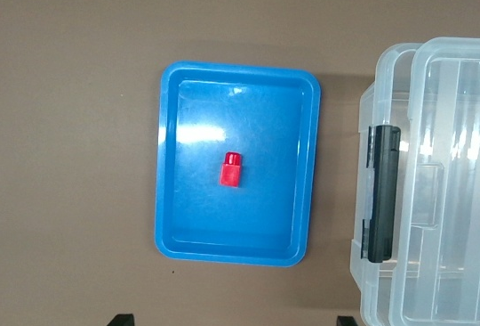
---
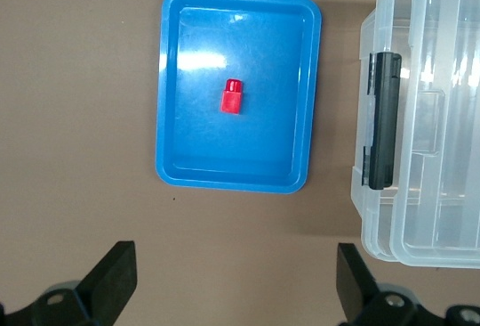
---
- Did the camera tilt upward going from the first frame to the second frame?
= no
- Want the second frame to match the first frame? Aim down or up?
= up
